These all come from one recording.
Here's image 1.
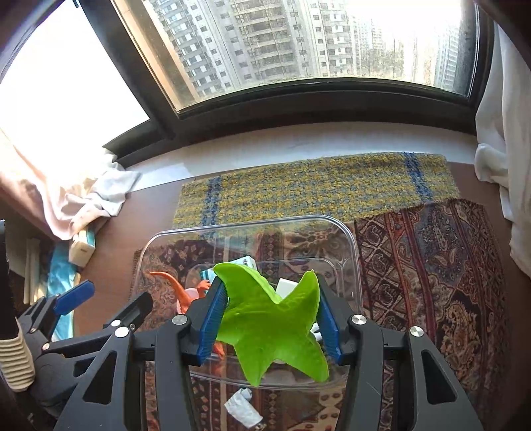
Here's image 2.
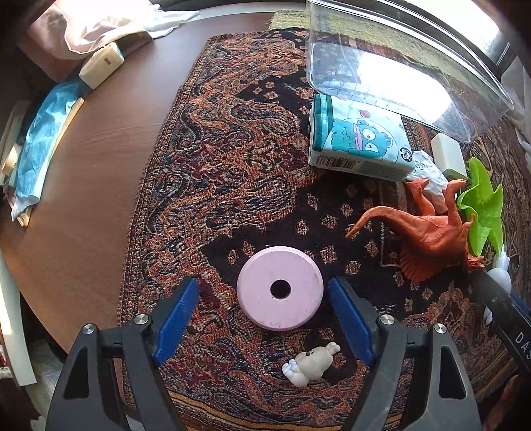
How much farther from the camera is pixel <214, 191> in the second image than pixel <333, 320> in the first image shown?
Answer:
6.7 centimetres
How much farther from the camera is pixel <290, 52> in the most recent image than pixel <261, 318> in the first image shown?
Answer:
7.2 centimetres
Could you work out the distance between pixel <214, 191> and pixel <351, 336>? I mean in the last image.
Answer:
Approx. 12.6 centimetres
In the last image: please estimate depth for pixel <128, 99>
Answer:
Approx. 18.1 centimetres
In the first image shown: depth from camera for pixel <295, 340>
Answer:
Approx. 10.4 centimetres
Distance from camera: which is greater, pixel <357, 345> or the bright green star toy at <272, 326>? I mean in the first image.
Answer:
The bright green star toy at <272, 326>
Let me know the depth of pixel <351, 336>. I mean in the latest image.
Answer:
Approx. 8.0 centimetres
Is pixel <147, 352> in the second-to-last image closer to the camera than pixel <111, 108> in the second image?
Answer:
Yes
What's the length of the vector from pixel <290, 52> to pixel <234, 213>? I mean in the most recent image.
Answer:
Approx. 21.2 centimetres
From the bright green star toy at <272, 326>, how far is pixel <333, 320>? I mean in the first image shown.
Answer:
Approx. 4.4 centimetres
